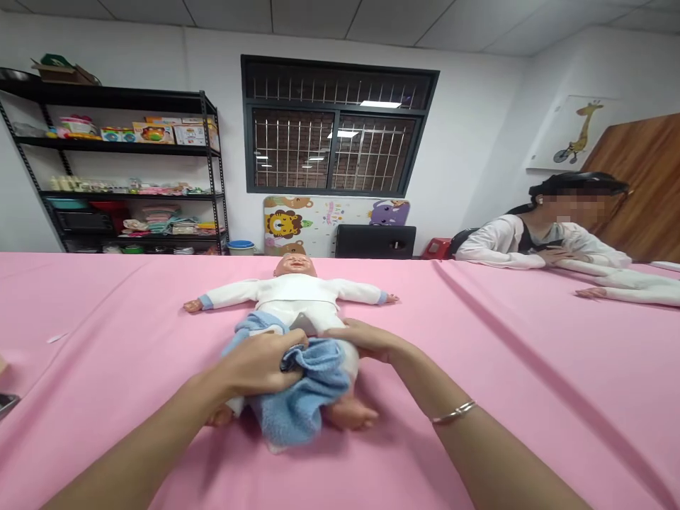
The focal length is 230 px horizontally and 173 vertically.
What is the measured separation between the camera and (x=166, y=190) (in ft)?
5.899

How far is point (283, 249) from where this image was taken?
93.49 inches

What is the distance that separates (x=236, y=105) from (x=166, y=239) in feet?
5.712

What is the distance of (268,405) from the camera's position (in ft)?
0.737

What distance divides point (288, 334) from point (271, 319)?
0.285 feet

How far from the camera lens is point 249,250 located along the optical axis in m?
2.255

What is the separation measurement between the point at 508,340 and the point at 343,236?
6.683 feet

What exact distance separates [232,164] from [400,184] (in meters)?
1.763

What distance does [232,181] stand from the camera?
2025 millimetres

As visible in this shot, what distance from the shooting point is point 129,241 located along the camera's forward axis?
79.11 inches

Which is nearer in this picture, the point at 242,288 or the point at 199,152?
the point at 242,288

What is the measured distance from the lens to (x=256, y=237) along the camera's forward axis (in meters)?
2.251

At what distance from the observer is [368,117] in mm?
2374

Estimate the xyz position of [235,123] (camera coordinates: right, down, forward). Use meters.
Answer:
(-0.922, -1.554, 1.871)

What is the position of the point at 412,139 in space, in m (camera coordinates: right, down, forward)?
(0.687, -1.493, 2.368)

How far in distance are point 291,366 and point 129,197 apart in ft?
8.549

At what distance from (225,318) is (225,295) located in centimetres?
6.6

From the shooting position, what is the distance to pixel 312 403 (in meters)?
0.238

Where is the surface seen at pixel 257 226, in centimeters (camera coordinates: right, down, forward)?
(-83.7, -38.7, 220.5)
